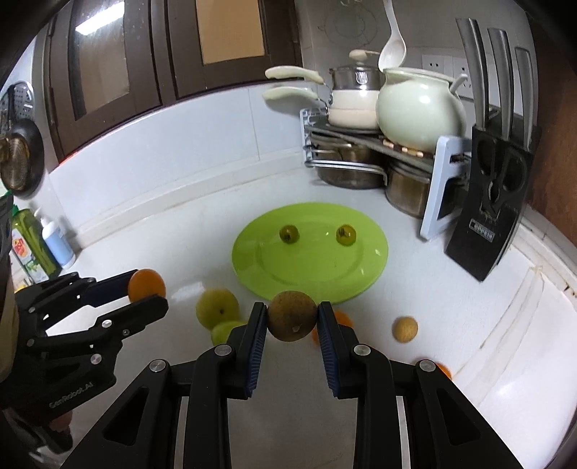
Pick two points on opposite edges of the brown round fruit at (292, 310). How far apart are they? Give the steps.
Actual size ≈ 2.7 cm
Endpoints: (292, 290), (292, 341)
Size in pixels = 341 − 290 = 51 px
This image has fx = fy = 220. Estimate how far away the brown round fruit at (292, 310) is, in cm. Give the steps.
Depth = focal length × actual size / size in pixels = 220 × 2.7 / 51 = 11.6 cm
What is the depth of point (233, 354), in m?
0.076
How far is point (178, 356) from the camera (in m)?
0.209
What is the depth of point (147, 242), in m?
0.396
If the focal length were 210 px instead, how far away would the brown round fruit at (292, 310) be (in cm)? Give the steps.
Depth = focal length × actual size / size in pixels = 210 × 2.7 / 51 = 11.1 cm
